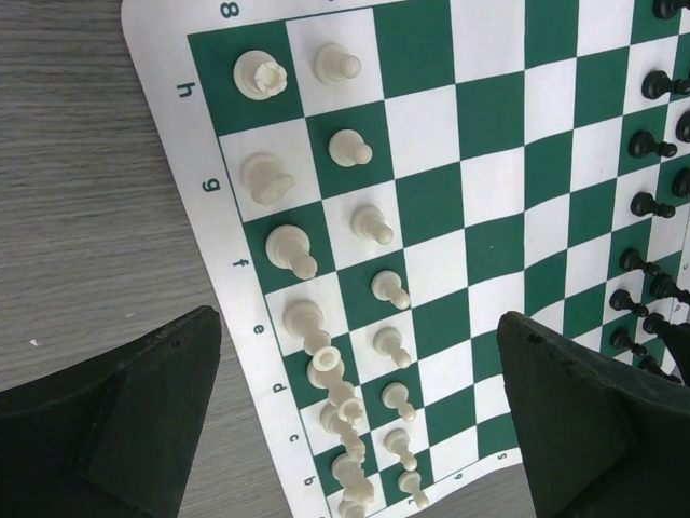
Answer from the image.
**If I'm looking through this camera, how far away is the point at 216,59? Measure in m. Number only.**
0.175

**Q: distance between the point at 216,59 and the point at 248,44? Measure in m. Number only.**
0.013

**How big is the depth gap between the point at 549,178 and the point at 248,44? Measure in m. Number only.**
0.078

**The point at 436,213 or the point at 133,230: which one is nearer the camera?**
point at 133,230

**Which lies at the greater depth: the point at 362,307 or the point at 684,395?**
point at 362,307

**Measure the straight-line distance from the point at 549,178 to the point at 684,395. Measure in m. Number only.**
0.200

